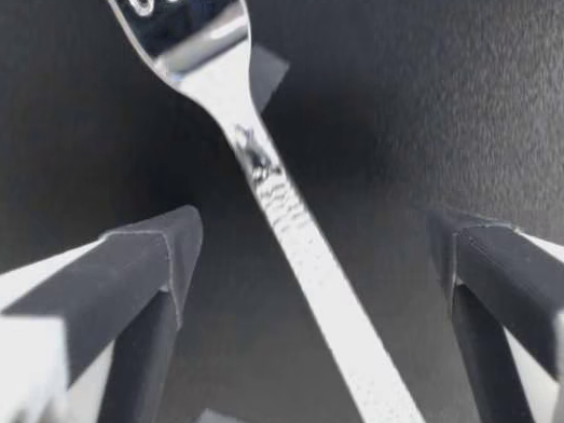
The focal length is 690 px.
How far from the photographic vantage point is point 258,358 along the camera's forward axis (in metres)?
0.18

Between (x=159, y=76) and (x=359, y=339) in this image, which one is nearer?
(x=159, y=76)

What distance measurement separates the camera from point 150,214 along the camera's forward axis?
0.17 metres

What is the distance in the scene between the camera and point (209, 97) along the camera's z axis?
155mm

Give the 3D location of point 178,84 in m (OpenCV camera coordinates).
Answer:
(-0.023, -0.028, 0.153)

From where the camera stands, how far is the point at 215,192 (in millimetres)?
166

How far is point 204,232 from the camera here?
0.17m

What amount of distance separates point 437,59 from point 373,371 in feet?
0.29

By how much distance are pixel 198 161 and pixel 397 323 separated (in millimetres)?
71

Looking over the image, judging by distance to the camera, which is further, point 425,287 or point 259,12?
point 425,287

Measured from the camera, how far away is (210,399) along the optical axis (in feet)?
0.61

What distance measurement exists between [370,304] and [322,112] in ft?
0.18

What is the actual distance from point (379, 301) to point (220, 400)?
5.0cm

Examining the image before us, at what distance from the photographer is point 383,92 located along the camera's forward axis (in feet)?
0.53

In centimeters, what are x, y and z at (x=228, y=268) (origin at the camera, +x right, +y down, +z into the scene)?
(-1.3, 1.4, 17.4)

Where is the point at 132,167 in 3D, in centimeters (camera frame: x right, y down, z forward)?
(-3.4, -1.0, 16.1)

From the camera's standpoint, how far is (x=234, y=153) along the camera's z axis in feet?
0.53

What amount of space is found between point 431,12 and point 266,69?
41 millimetres

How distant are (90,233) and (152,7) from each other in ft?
0.18

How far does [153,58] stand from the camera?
150 mm
